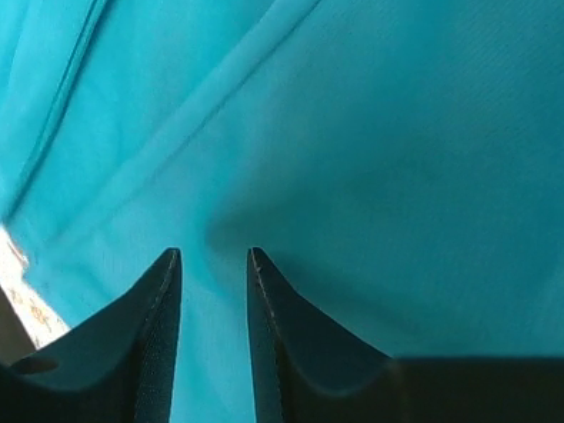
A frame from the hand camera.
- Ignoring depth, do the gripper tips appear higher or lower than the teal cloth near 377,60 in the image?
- The gripper tips are lower in the image.
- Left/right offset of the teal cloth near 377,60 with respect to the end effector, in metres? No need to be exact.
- Just about 0.04 meters right.
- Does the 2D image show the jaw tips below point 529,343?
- No.
